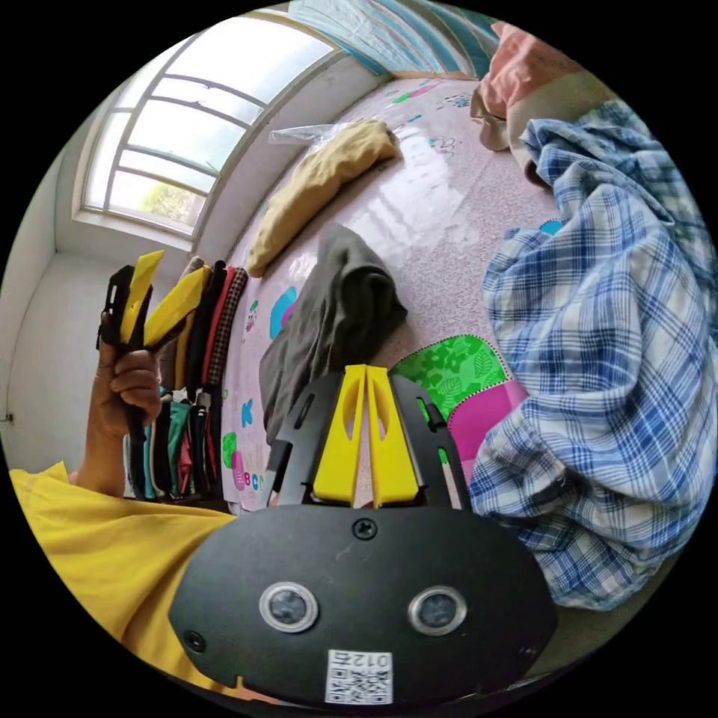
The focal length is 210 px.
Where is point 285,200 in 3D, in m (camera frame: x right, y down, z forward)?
(-0.270, -0.585, 0.584)

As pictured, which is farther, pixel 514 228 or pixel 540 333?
pixel 514 228

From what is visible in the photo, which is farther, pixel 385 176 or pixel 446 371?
pixel 385 176

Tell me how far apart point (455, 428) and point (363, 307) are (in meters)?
0.19

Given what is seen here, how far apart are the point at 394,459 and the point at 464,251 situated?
29.5 cm

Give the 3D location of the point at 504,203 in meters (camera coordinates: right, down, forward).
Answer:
(0.212, -0.237, 0.207)

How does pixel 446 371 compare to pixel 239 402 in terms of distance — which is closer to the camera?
pixel 446 371

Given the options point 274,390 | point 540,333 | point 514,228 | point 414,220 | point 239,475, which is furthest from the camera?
point 239,475

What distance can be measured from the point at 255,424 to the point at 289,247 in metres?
0.63

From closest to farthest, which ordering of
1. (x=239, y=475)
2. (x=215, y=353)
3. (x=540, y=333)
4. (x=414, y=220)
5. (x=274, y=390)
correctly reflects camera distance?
(x=540, y=333), (x=414, y=220), (x=274, y=390), (x=239, y=475), (x=215, y=353)

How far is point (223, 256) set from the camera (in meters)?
2.25

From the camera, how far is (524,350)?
15.5cm

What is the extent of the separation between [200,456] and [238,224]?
2554 mm

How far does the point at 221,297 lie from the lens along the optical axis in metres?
0.94

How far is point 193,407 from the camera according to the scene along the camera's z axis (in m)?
0.85

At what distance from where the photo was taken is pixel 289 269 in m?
0.62

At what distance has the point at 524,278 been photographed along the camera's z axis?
0.473 feet

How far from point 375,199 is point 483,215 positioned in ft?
0.92

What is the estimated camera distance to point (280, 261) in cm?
70.7

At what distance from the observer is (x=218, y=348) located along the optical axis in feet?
3.10

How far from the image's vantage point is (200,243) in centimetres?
195.8

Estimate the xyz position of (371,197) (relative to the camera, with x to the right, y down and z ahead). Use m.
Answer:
(0.026, -0.409, 0.415)

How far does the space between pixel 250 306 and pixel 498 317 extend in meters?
0.92
